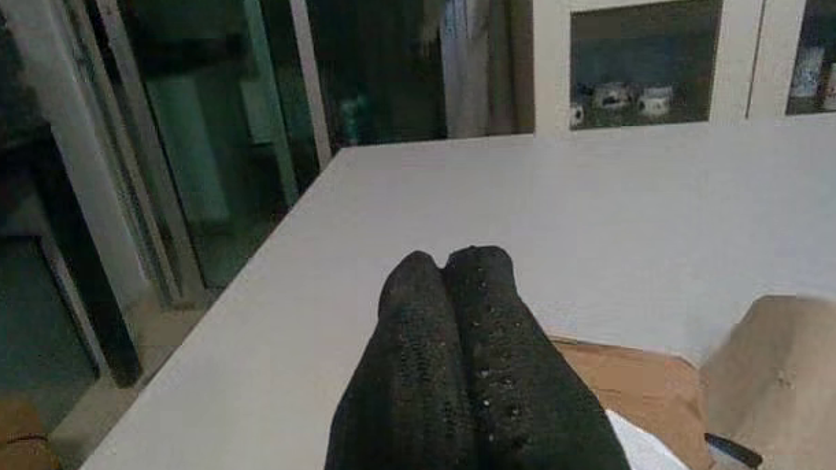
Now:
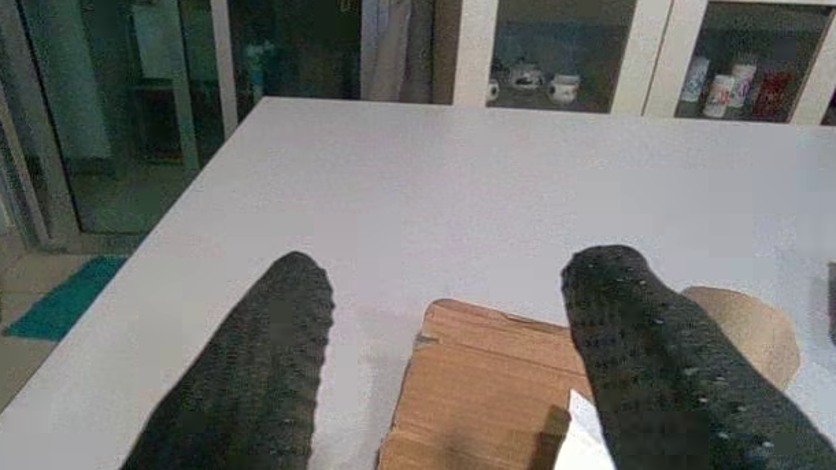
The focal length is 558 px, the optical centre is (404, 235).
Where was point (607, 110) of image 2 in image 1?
[705, 117]
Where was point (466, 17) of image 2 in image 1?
[540, 45]
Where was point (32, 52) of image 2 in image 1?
[159, 134]
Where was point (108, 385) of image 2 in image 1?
[185, 418]
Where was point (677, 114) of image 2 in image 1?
[789, 112]
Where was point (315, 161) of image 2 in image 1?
[386, 201]
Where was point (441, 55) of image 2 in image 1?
[522, 86]
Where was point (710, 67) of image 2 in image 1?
[825, 56]
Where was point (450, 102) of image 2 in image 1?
[532, 130]
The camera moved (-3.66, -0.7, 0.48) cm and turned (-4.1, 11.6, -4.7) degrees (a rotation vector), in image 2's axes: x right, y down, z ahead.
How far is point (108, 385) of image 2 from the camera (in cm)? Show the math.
In image 1: (185, 418)
Lens distortion: small
Without the rotation = (185, 418) rotated by (4.1, -11.6, 4.7) degrees = (33, 367)
Disparity in x = 33 - 108 = -75 px
Pixels from centre = 33 - 404 = -371 px
Depth = (focal length * move right - pixels from centre * move ahead) / disparity = (558 * (-3.66) - (-371) * 0.48) / (-75) = (-2042.28 - (-178.08)) / (-75) = -1864.2 / (-75) = 24.9 cm
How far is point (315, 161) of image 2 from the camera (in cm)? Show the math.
In image 1: (386, 201)
Lens distortion: small
Without the rotation = (386, 201) rotated by (4.1, -11.6, 4.7) degrees = (275, 153)
Disparity in x = 275 - 315 = -40 px
Pixels from centre = 275 - 404 = -129 px
Depth = (focal length * move right - pixels from centre * move ahead) / disparity = (558 * (-3.66) - (-129) * 0.48) / (-40) = (-2042.28 - (-61.92)) / (-40) = -1980.36 / (-40) = 49.5 cm
